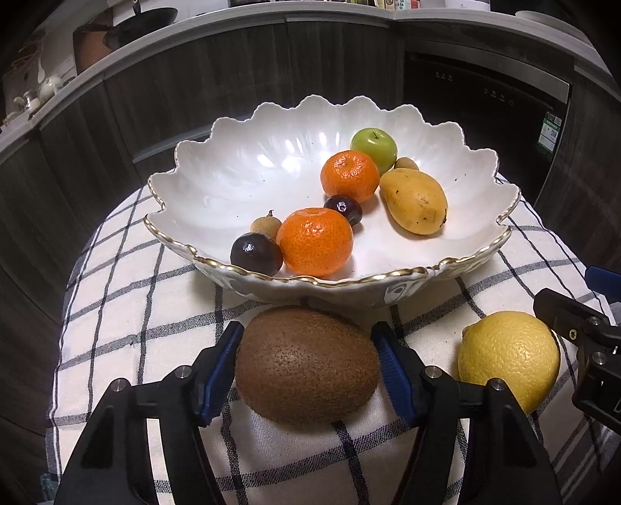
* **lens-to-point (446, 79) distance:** 473 millimeters
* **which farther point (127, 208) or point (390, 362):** point (127, 208)
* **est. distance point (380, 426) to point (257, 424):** 63 millimeters
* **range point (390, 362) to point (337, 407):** 27 millimeters
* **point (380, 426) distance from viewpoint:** 93 millimeters
